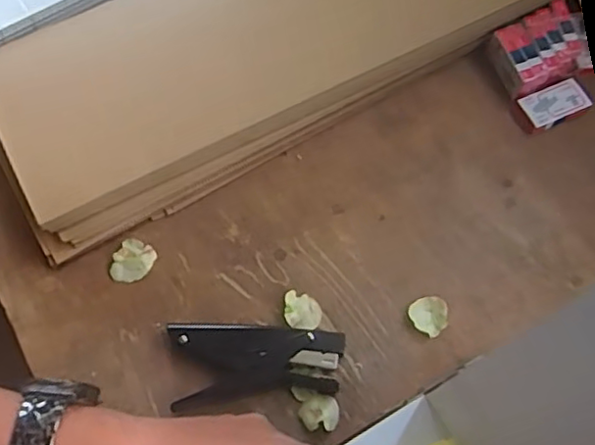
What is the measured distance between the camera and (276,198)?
61.2cm

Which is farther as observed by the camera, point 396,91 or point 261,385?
point 396,91

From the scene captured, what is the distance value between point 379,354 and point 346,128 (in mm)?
233

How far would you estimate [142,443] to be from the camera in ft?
1.019

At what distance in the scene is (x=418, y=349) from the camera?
54.9 centimetres

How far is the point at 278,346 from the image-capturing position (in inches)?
20.80

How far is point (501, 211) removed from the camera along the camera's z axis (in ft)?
1.984

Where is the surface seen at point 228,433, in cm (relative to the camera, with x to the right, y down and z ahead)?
(-3.8, 11.6, 34.2)

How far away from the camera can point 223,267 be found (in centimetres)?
58.0

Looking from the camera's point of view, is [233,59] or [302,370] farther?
[233,59]

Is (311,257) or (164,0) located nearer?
(311,257)

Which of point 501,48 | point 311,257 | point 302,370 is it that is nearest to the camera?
point 302,370

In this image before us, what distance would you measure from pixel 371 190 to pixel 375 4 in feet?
0.622

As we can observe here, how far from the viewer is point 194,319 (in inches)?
22.05

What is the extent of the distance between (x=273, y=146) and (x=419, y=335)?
0.752ft

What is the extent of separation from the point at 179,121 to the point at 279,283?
0.182 metres

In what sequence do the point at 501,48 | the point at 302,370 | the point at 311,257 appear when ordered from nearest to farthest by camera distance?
the point at 302,370, the point at 311,257, the point at 501,48

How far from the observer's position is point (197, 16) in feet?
2.108

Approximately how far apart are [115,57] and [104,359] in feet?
0.975

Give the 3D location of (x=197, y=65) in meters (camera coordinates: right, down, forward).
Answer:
(-0.100, -0.158, 0.620)

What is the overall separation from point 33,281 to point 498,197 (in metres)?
0.452

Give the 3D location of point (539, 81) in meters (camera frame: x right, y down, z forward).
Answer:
(0.246, -0.143, 0.632)

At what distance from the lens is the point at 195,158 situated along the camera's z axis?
1.888 feet
